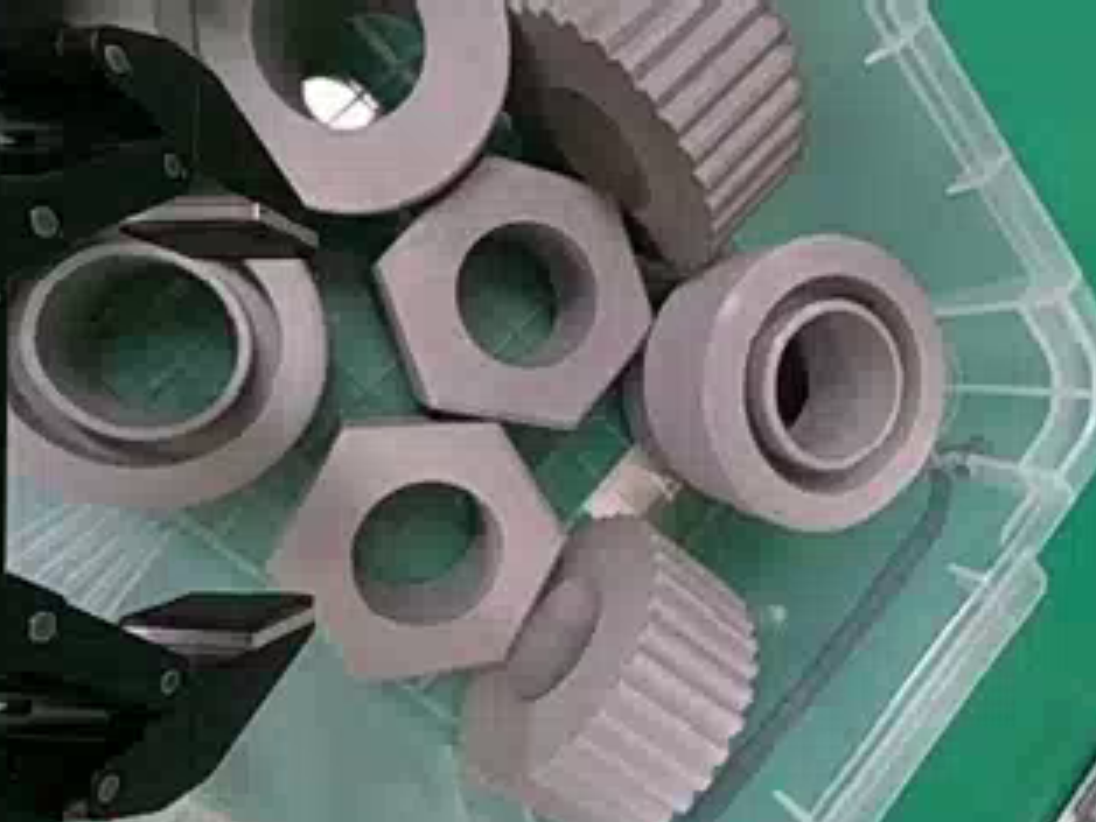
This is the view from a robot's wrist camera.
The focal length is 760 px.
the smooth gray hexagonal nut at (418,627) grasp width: 8.2 cm
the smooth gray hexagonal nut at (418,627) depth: 25.4 cm
